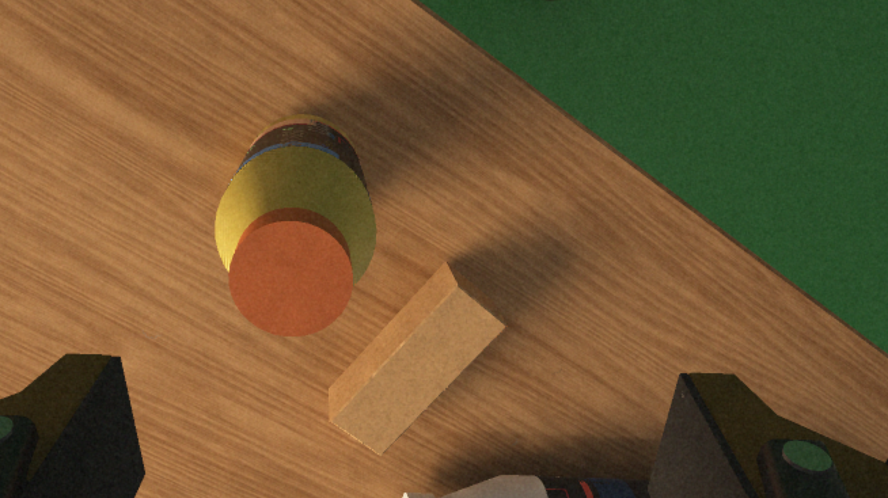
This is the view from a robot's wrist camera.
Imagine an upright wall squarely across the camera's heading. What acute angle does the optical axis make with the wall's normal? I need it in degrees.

70

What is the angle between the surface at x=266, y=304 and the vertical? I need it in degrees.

90

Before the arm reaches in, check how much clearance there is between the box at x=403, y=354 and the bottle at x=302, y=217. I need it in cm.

5

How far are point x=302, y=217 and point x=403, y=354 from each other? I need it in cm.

14

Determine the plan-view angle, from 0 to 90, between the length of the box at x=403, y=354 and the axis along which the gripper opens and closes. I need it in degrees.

50

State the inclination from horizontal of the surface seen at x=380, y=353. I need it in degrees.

90

